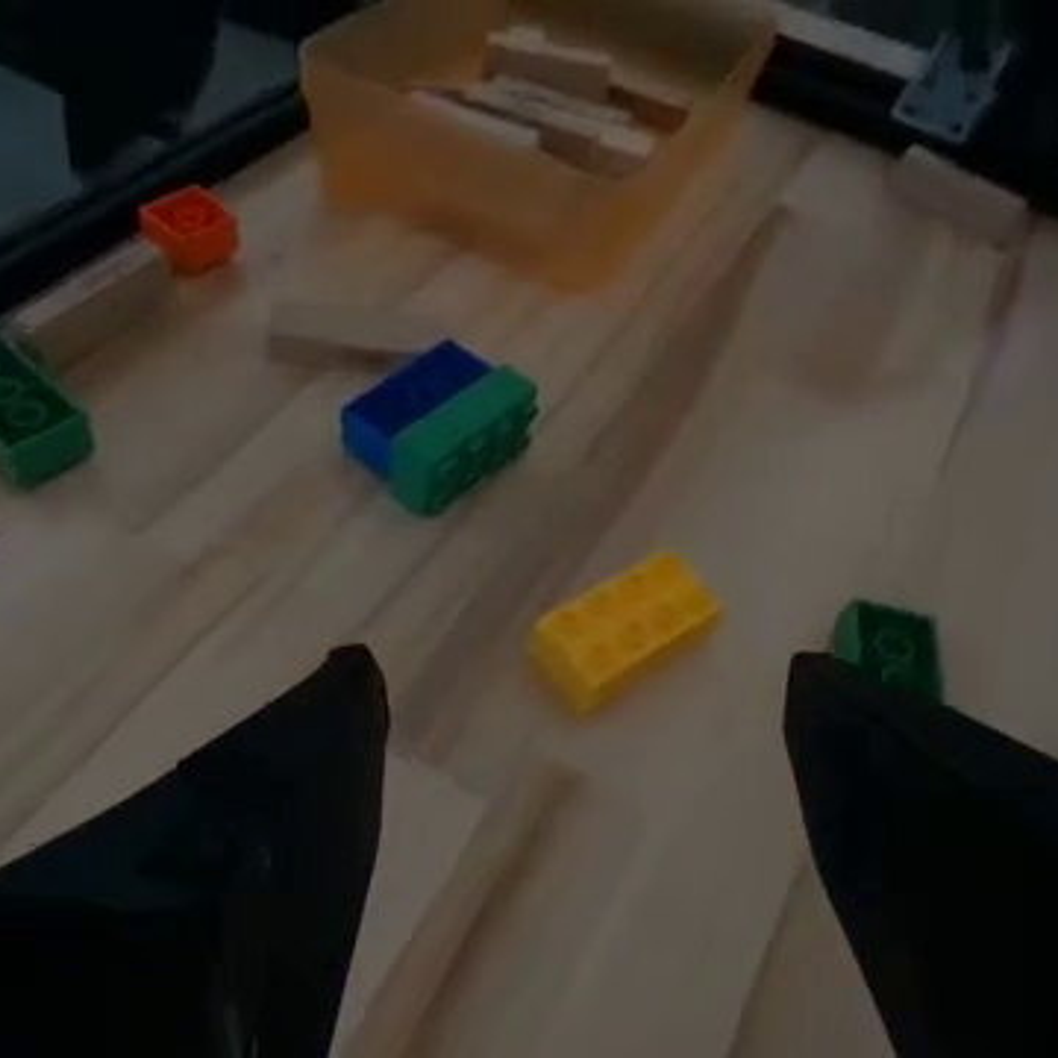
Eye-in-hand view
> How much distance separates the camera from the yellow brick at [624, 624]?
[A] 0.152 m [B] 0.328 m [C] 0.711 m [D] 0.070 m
[B] 0.328 m
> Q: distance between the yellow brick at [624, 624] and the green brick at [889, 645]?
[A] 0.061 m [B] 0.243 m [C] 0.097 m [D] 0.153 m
[C] 0.097 m
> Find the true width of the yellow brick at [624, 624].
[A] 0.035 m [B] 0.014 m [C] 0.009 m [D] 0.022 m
[A] 0.035 m
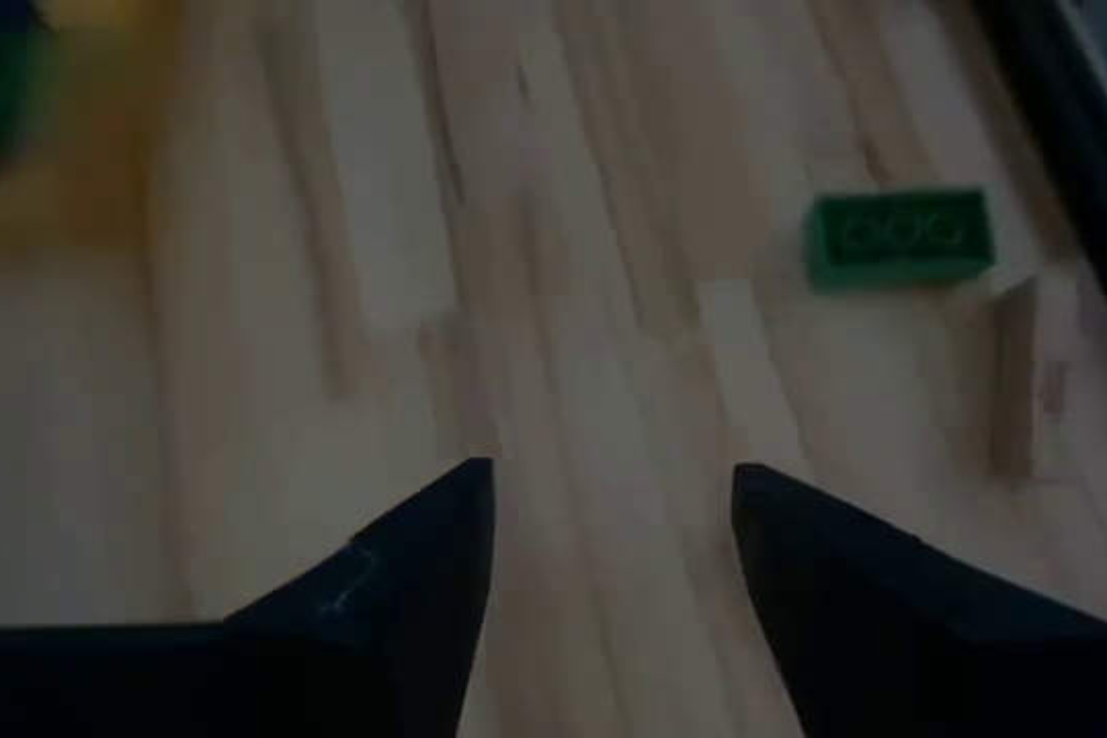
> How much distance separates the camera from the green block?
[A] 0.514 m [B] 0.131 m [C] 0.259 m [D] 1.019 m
[C] 0.259 m
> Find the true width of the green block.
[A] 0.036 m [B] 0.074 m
[A] 0.036 m
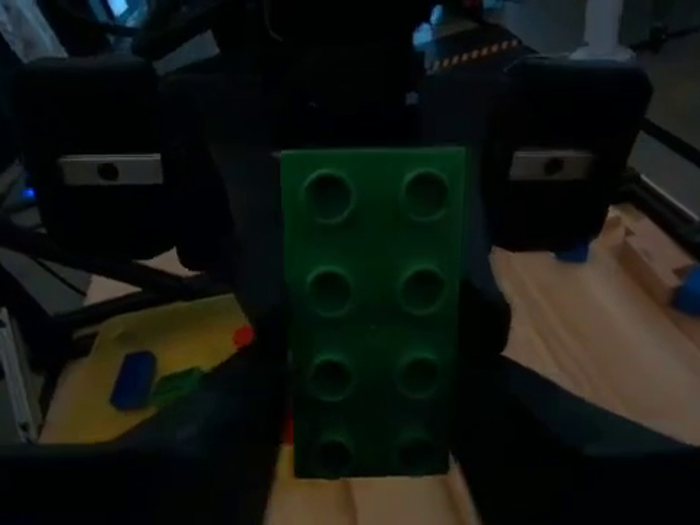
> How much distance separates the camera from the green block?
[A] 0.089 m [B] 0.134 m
[A] 0.089 m
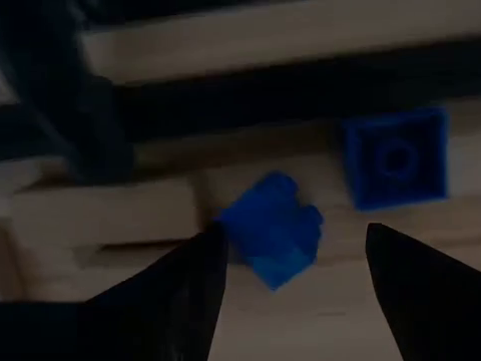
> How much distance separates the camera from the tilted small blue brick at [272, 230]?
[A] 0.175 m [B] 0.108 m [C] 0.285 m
[B] 0.108 m
